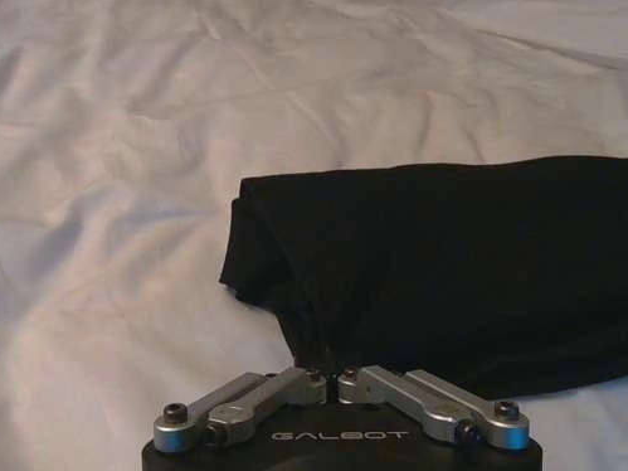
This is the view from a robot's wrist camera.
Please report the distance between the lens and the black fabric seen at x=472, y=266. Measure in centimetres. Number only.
29.9
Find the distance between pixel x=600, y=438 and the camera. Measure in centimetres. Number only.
23.8
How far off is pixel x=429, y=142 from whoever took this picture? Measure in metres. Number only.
0.521
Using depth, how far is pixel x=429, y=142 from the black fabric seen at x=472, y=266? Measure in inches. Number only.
9.9
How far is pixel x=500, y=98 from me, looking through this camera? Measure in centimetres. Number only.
66.7
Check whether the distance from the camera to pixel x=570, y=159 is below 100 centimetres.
yep
